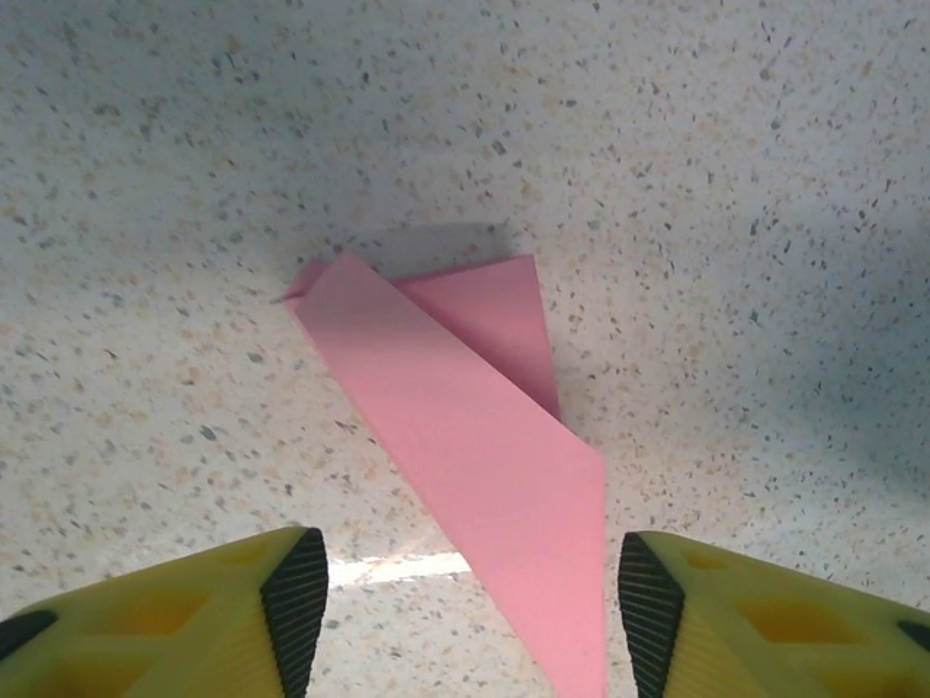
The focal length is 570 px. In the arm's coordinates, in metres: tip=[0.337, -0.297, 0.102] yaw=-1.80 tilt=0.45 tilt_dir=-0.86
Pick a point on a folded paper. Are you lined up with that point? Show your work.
Folded paper: at (468, 436)
Spot straight below the gripper: (405, 441)
Error right in the image ≈ 0.017 m
Error up in the image ≈ 0.001 m
Image right, in the arm's axes = (cos(yaw), sin(yaw)) = (cos(-1.80), sin(-1.80)) = (-0.227, -0.974)
Image up, in the arm's axes = (-sin(yaw), cos(yaw)) = (0.974, -0.227)
Move = error right · image right + error up · image up = 0.017 · (-0.227, -0.974) + 0.001 · (0.974, -0.227) = (-0.003, -0.017) m
Goal = tip + move = (0.337, -0.297) + (-0.003, -0.017) = (0.334, -0.314) m
Distance to move = √((-0.003)² + (-0.017)²) = 0.017 m
Lined up (within 0.02 m)? 0.017 < 0.02, so yes
